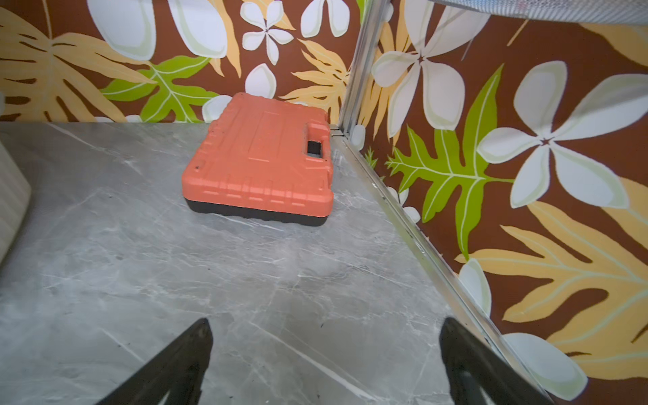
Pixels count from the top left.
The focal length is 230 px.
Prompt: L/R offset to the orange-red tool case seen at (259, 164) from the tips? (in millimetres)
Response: Left: 89 millimetres

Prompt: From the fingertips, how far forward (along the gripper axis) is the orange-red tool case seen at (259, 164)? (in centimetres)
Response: 23.5 centimetres

